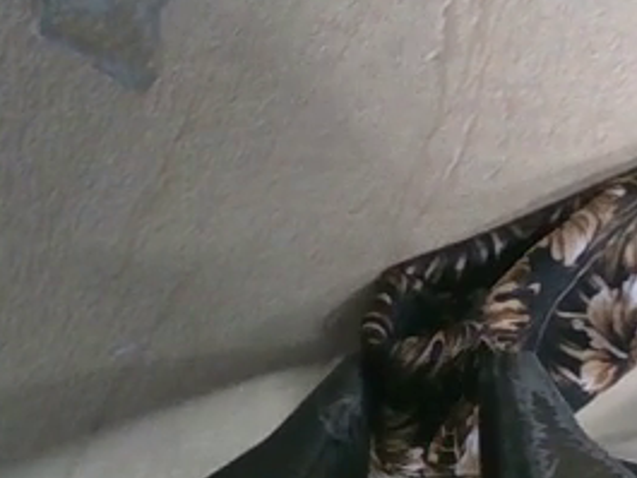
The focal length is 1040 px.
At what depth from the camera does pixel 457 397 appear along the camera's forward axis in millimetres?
154

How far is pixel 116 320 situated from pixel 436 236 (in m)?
0.049

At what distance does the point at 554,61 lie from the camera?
0.496ft

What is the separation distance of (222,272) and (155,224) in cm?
1.3

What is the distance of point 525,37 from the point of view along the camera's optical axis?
0.147 metres

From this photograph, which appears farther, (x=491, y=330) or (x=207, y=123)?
(x=491, y=330)

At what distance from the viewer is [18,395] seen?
13.5 cm

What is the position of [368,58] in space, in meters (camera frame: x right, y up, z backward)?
(0.007, 0.024, -0.135)

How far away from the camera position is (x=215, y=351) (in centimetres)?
14.7

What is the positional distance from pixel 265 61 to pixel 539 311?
61mm

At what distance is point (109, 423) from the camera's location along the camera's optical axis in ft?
0.475

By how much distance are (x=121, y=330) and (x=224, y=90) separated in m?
0.034

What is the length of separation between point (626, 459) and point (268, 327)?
0.110 meters

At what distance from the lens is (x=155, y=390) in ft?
0.478

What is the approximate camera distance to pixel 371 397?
0.153 metres

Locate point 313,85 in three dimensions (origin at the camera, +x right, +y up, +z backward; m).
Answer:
(0.000, 0.020, -0.133)

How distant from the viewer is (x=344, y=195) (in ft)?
0.474

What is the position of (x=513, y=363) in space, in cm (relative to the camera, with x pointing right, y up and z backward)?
(2.7, -1.7, -14.2)

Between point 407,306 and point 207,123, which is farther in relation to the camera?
point 407,306
